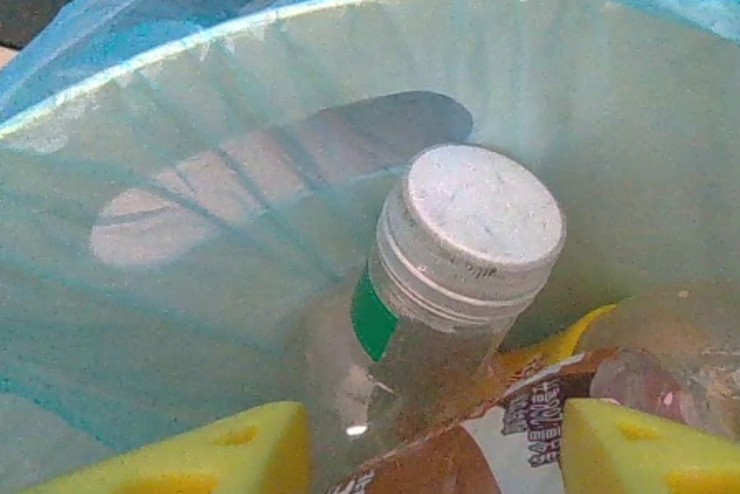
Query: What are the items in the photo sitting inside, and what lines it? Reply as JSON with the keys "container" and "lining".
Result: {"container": "bin", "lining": "thin blue-green plastic bag"}
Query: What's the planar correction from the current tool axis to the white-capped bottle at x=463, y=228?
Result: 7 mm to the right; 5 mm up
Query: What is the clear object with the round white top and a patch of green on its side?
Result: A bottle
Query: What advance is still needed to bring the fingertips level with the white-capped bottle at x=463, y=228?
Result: 52 mm
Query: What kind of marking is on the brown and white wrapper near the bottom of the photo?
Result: Printed Chinese characters
